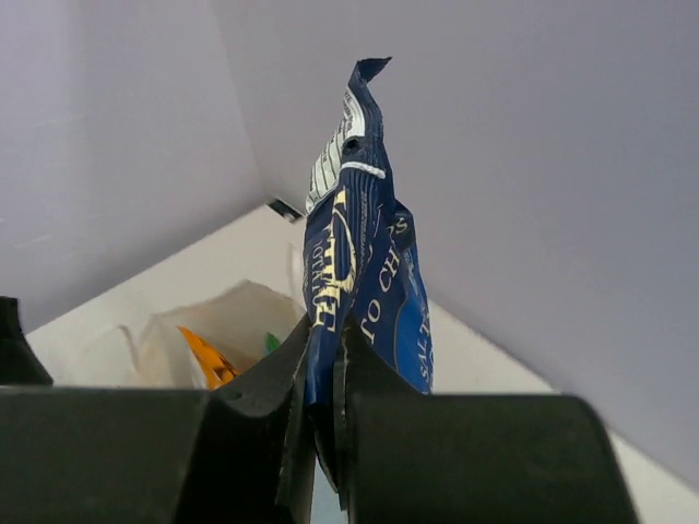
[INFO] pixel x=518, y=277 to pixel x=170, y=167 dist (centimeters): 71.7
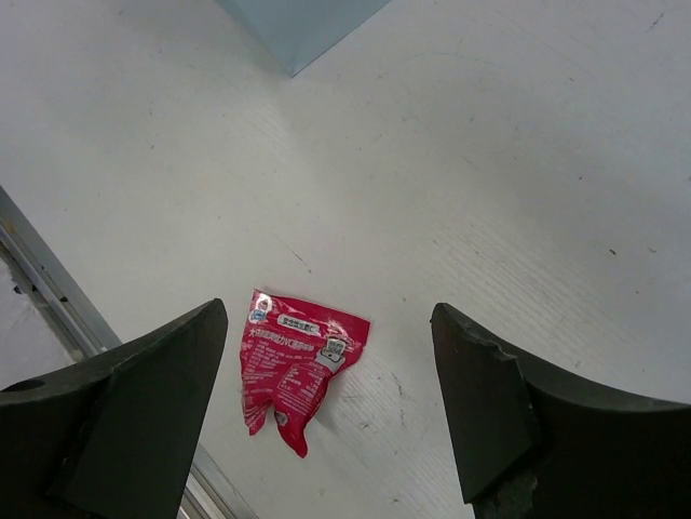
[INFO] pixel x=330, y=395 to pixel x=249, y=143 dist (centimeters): 20.7
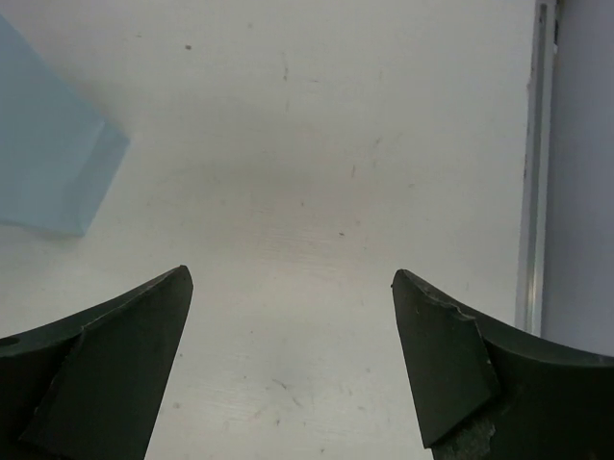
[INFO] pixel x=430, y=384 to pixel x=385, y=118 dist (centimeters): 35.6
